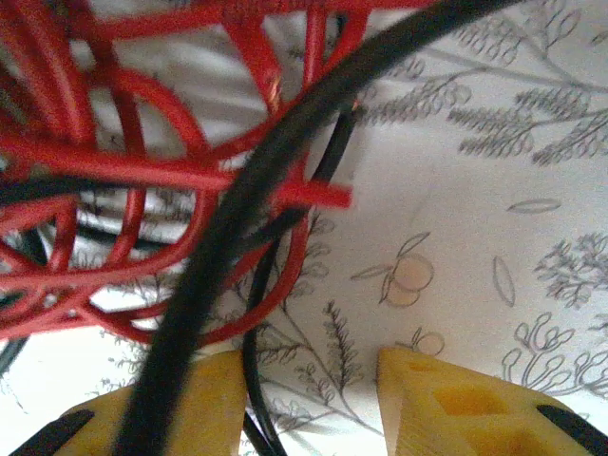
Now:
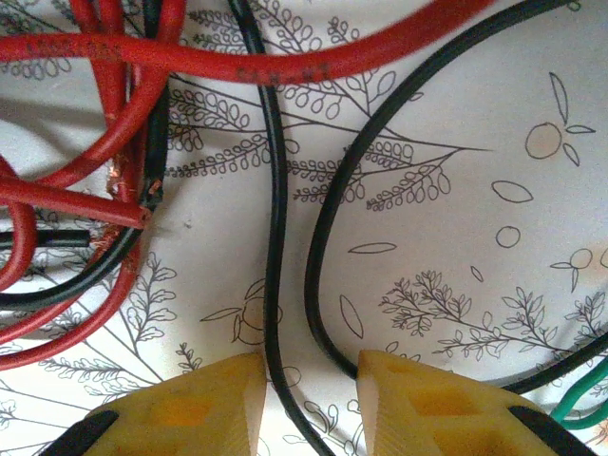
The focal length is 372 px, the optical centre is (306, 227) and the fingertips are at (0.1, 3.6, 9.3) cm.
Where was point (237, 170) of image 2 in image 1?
[407, 119]
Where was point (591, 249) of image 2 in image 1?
out of view
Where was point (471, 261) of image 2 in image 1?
out of view
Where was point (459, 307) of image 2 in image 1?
out of view
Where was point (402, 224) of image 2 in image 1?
[569, 180]
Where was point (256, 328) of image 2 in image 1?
[406, 288]
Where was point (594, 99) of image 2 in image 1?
out of view
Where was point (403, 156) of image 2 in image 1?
[578, 104]
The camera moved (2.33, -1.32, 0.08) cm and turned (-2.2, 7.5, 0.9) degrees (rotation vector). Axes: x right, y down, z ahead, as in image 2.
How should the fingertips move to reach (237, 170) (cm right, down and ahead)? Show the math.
Same point in image 1: (407, 119)
Lens distortion: small
With the camera's turn undone = (407, 119) rotated by (2.2, -7.5, -0.9) degrees = (355, 105)
Parallax in x = 355 - 237 = 118 px
Pixels from centre = 355 - 306 = 49 px
Depth = (focal length · move right - pixels from centre · move ahead) / parallax = (372 · 2.33 - 49 · 0.08) / 118 = (866.76 - 3.92) / 118 = 862.84 / 118 = 7.3 cm
Right of the camera = (x - centre x) · depth / focal length = (237 - 306) · 7.3 / 372 = -1.4 cm
Down from the camera = (y - centre y) · depth / focal length = (170 - 227) · 7.3 / 372 = -1.1 cm
From the fingertips = (right, down, depth) - fingertips = (-1.4, -1.1, 7.3) - (0.1, 3.6, 9.3) = (-1.5, -4.7, -2.0) cm
Between the fingers? no
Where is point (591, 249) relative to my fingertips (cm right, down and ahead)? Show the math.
Same point in image 1: out of view, so can't triangulate
Depth by eye ≈ 9.2 cm
Right of the camera ≈ 7.2 cm
Down from the camera ≈ 0.5 cm
From the fingertips = (right, down, depth) - fingertips = (7.2, 0.5, 9.2) - (0.1, 3.6, 9.3) = (7.1, -3.1, -0.1) cm
Between the fingers? no
